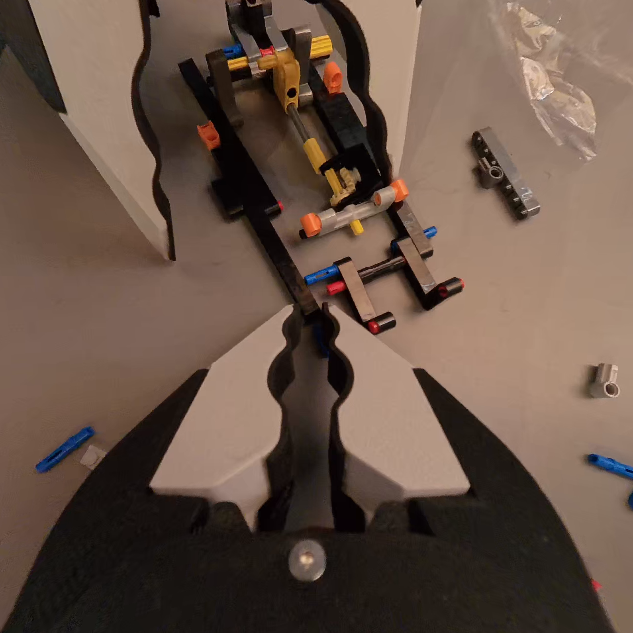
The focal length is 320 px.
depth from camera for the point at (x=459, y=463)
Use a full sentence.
The point at (x=459, y=463) has a depth from the camera of 67 mm.

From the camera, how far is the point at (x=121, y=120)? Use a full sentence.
Judging by eye, the point at (x=121, y=120) is 103 mm from the camera.

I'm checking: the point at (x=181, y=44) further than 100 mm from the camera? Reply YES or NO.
YES

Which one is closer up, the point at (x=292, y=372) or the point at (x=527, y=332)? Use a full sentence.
Between the point at (x=292, y=372) and the point at (x=527, y=332), the lens is nearest to the point at (x=292, y=372).

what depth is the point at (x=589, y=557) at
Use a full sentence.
The point at (x=589, y=557) sits 134 mm from the camera.

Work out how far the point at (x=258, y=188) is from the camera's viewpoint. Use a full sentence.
The camera is separated from the point at (x=258, y=188) by 166 mm.

